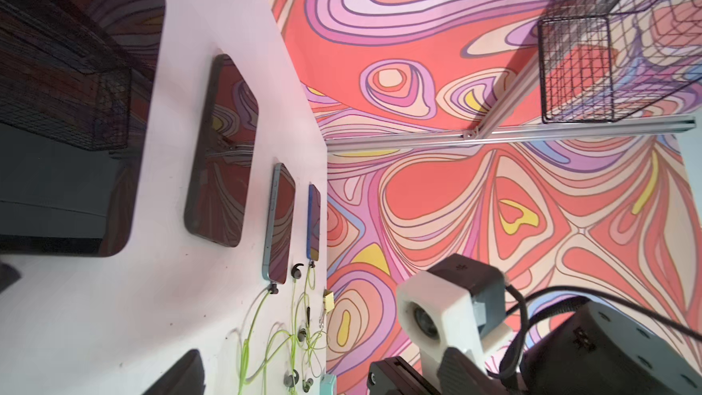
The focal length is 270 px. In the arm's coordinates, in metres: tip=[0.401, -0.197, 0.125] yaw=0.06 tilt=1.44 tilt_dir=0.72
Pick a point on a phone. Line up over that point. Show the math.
Phone: at (283, 184)
Spot straight below the gripper: (68, 349)
Offset right in the image ≈ 0.244 m
Offset up in the image ≈ 0.136 m
Image right, in the arm's axes = (cos(yaw), sin(yaw)) = (cos(0.06), sin(0.06)) = (0.998, 0.060)
Image up, in the arm's axes = (-sin(yaw), cos(yaw)) = (-0.060, 0.998)
Move = offset right * image right + offset up * image up = 0.244 * (0.998, 0.060) + 0.136 * (-0.060, 0.998) = (0.235, 0.150) m
Goal = tip + move = (0.401, -0.197) + (0.235, 0.150) = (0.636, -0.047) m
Length of the move = sqrt(0.235^2 + 0.150^2) = 0.279 m
Lined up before moving (within 0.02 m)? 0.279 >= 0.02, so no
